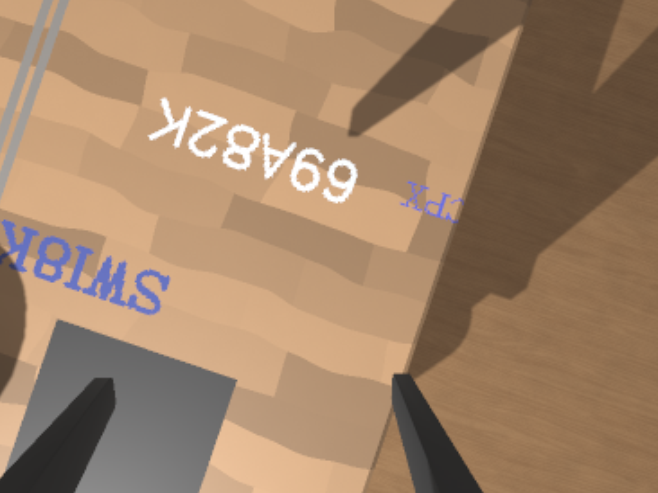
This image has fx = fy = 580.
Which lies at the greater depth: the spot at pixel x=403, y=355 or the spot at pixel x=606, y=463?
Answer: spot at pixel x=606, y=463
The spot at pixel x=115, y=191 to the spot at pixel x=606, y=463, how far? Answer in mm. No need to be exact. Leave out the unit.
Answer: 1019
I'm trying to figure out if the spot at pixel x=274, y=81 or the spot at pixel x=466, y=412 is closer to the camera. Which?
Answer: spot at pixel x=274, y=81
